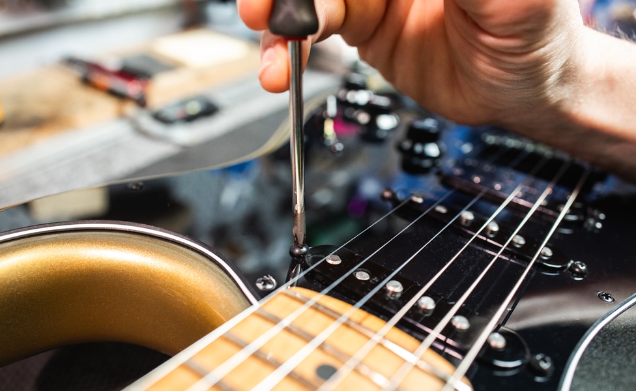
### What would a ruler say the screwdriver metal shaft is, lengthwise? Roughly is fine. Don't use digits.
Six centimetres

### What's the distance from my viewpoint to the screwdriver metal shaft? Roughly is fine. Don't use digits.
Twenty centimetres

